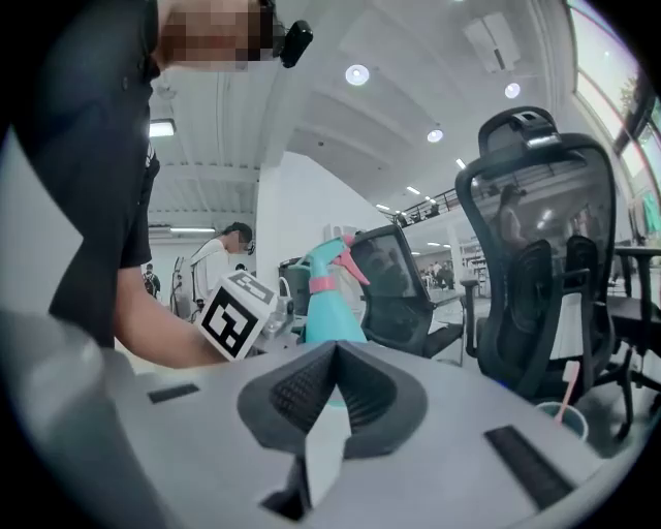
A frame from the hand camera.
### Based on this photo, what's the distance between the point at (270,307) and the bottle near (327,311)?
6.3cm

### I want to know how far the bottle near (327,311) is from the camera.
17.1cm

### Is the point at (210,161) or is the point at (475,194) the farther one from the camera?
the point at (210,161)

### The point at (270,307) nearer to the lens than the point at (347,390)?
no

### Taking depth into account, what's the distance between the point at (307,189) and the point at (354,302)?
257.2cm

